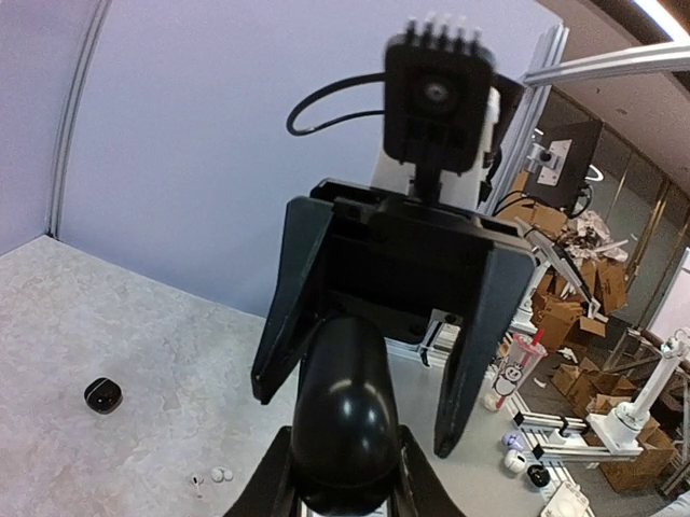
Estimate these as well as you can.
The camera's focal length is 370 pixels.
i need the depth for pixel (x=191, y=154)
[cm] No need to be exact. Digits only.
74
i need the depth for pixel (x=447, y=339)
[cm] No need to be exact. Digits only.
104
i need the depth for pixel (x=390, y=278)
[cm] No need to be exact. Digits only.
17
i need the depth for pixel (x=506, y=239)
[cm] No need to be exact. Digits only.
14
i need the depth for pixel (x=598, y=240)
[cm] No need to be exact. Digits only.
357
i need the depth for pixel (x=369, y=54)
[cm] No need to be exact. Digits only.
69
